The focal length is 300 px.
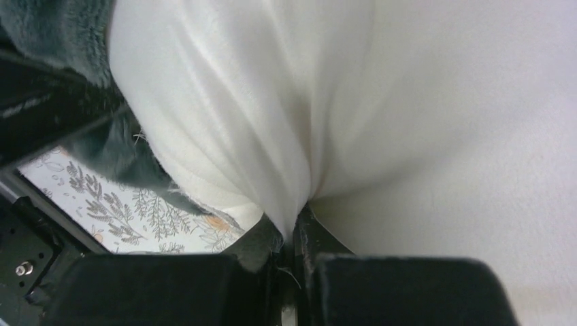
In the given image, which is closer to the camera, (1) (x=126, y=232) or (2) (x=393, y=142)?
(2) (x=393, y=142)

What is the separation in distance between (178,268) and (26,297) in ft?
1.318

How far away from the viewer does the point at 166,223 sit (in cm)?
29.1

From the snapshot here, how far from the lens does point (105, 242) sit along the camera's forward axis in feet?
0.985

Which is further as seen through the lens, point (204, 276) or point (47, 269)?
point (47, 269)

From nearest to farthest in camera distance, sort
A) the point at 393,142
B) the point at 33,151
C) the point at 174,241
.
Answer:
1. the point at 33,151
2. the point at 393,142
3. the point at 174,241

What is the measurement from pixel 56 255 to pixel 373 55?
14.05 inches

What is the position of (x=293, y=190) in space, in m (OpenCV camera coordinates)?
(0.003, 0.013, 0.146)

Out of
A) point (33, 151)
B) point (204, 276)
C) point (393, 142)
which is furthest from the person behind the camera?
point (393, 142)

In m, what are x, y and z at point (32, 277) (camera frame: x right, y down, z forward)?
(-0.265, 0.118, 0.303)

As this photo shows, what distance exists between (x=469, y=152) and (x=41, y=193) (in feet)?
1.309

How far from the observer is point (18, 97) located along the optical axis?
0.483 ft

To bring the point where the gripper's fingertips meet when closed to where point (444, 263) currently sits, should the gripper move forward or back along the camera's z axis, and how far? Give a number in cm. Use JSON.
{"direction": "back", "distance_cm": 11.7}

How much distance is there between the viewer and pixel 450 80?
192 mm

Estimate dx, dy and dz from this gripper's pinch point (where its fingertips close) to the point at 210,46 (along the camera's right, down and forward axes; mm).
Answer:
(-41, -82, 9)

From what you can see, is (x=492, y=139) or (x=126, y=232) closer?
(x=492, y=139)

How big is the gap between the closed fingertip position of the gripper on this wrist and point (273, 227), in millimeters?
50

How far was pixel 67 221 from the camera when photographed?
12.02 inches

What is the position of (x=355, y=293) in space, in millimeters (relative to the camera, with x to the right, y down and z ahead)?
(7, 14, 30)

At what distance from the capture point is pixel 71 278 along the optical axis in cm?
3.2

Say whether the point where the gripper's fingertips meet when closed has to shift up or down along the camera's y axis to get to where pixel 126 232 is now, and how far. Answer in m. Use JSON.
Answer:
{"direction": "down", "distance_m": 0.052}

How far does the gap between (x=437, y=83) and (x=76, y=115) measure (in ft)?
0.729

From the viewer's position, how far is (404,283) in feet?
0.102

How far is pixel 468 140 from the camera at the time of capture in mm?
192

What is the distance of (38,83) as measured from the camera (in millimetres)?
154

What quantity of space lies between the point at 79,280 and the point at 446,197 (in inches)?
8.13

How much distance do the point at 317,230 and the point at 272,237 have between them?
15 mm
